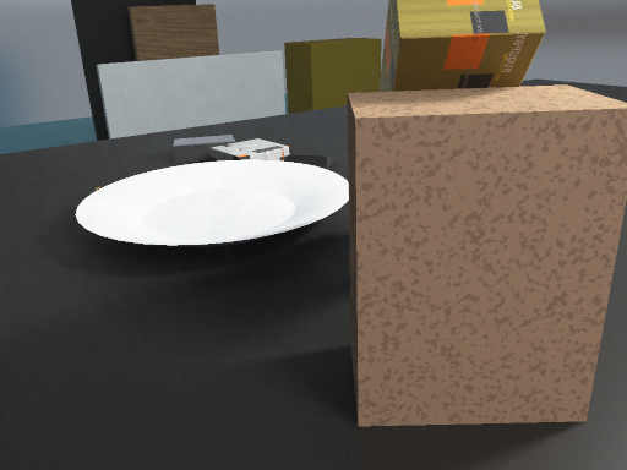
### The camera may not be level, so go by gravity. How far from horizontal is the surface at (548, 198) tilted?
90 deg

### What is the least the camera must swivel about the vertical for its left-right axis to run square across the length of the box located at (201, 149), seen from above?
79 deg

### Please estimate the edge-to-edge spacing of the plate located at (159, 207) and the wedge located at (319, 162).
45 mm

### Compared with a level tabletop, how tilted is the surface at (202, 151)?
90 deg

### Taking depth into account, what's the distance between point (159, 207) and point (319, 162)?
180 mm

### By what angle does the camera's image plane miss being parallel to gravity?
22 deg

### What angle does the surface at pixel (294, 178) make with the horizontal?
20 deg

